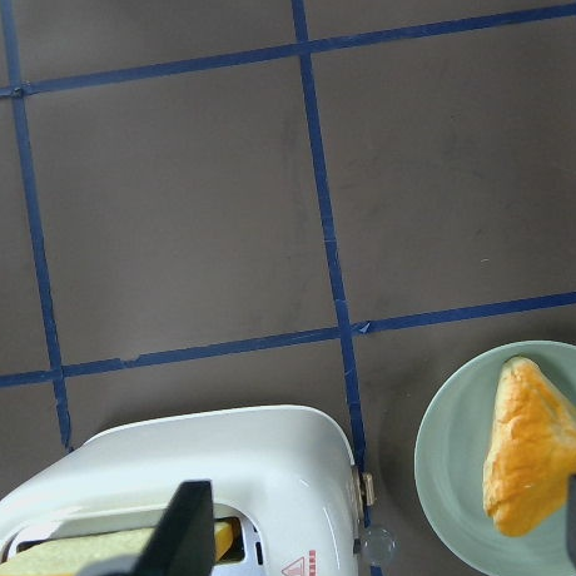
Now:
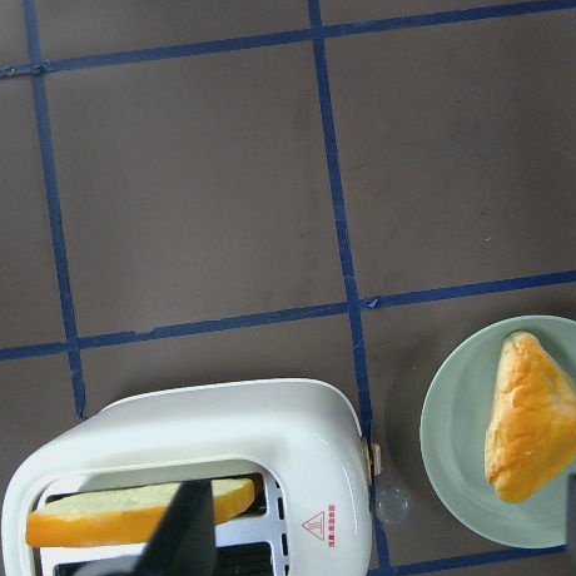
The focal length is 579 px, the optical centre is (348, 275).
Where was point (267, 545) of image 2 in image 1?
out of view
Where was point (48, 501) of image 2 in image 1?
[19, 549]
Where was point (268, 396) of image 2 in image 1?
[253, 429]
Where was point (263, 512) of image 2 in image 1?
[241, 558]
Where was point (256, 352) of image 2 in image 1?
[244, 379]
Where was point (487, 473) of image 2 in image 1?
[485, 506]
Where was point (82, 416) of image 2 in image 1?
[67, 446]
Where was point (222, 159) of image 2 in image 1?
[207, 181]
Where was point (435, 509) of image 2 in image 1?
[432, 541]
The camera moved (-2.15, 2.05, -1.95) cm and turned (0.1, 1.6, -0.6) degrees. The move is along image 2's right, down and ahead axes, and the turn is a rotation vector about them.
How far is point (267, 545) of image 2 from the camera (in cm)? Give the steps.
Same point in image 1: out of view, so can't triangulate
Depth ≈ 35.5 cm
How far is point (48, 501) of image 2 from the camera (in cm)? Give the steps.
Same point in image 1: (19, 549)
Lens distortion: small
With the camera's turn undone = (19, 549) rotated by (-0.1, -1.6, 0.6) degrees = (-6, 551)
Parallax in x = -6 - 48 = -54 px
Pixels from centre = -6 - 348 = -354 px
Depth = (focal length * move right - pixels from centre * move ahead) / parallax = (579 * (-2.15) - (-354) * (-1.95)) / (-54) = (-1244.85 - 690.3) / (-54) = -1935.15 / (-54) = 35.8 cm
